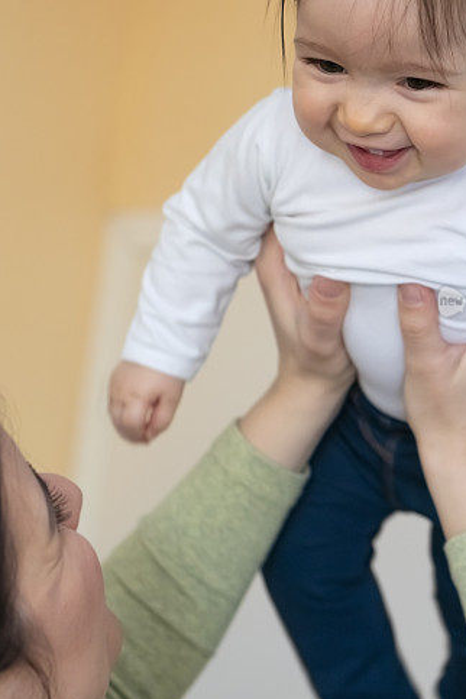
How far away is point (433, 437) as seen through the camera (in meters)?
1.10

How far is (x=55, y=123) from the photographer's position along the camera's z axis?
255 centimetres

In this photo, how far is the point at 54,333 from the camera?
259cm

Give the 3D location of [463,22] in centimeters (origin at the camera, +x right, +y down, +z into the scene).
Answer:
(16, -23, 96)

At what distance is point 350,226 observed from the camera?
3.65 feet

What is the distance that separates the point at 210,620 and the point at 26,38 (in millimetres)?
1542

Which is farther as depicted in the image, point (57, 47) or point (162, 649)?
point (57, 47)

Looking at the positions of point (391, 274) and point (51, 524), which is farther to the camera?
point (391, 274)

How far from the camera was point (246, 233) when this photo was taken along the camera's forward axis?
1.20m

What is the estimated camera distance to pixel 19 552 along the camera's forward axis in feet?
2.78

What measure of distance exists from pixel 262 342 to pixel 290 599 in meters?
0.99

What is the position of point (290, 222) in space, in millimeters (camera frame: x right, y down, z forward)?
(48, -107, 1144)

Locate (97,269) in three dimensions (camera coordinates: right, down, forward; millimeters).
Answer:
(-261, -154, 2640)

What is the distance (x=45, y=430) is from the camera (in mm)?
2579

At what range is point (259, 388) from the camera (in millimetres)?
2269

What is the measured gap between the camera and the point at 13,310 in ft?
8.28

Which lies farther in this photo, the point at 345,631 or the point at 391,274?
the point at 345,631

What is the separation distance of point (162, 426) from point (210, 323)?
0.34 ft

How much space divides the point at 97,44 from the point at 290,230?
1.55 m

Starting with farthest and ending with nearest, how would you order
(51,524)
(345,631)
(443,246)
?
(345,631) > (443,246) > (51,524)

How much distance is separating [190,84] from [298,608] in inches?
55.4

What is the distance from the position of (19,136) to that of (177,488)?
1.41 m

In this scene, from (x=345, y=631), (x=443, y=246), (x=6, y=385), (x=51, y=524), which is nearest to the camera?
(x=51, y=524)
